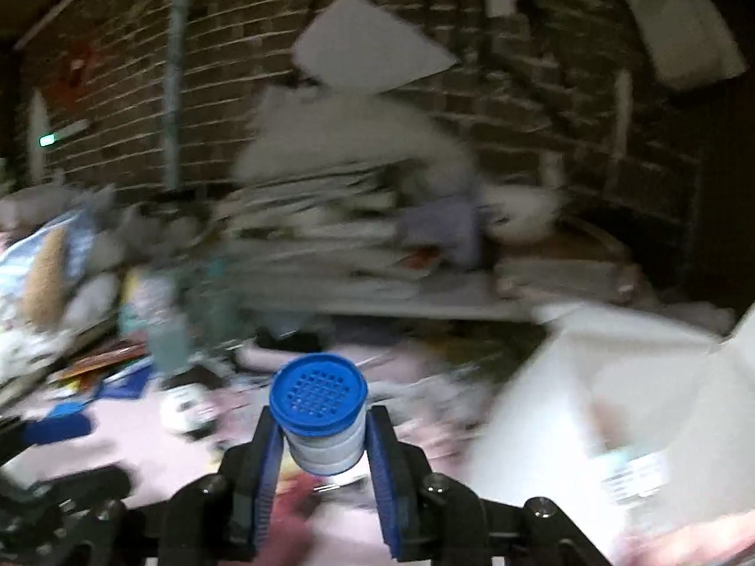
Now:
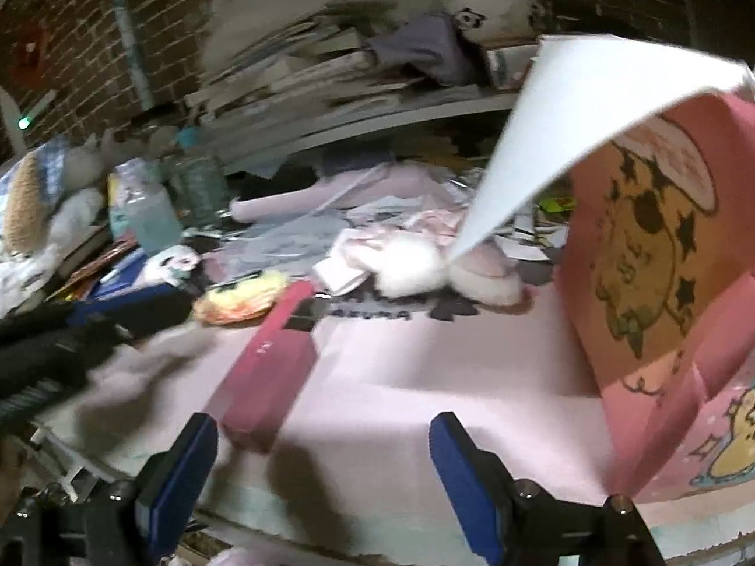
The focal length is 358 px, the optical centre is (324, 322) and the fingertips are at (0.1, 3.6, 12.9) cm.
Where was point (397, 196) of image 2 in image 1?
[394, 381]
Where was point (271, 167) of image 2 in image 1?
[287, 322]
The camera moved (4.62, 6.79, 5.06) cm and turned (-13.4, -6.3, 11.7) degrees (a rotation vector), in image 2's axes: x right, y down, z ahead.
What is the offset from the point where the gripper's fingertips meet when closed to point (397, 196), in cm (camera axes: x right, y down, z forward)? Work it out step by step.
In image 1: (394, 381)
Lens distortion: too large to triangulate
Depth by eye ~ 29.2 cm
Right of the camera ~ 6.3 cm
Down from the camera ~ -10.9 cm
Offset = (right, down, depth) - fingertips = (6.3, -10.9, 29.2) - (0.1, 3.6, 12.9) = (6.2, -14.5, 16.3) cm
Would the fingertips close on that exact spot? no
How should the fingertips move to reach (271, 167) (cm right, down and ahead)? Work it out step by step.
In image 1: (287, 322)
Lens distortion: too large to triangulate
Depth by eye ~ 31.2 cm
Right of the camera ~ -5.0 cm
Down from the camera ~ -14.6 cm
Offset = (right, down, depth) - fingertips = (-5.0, -14.6, 31.2) - (0.1, 3.6, 12.9) = (-5.1, -18.2, 18.3) cm
Would the fingertips close on that exact spot? no
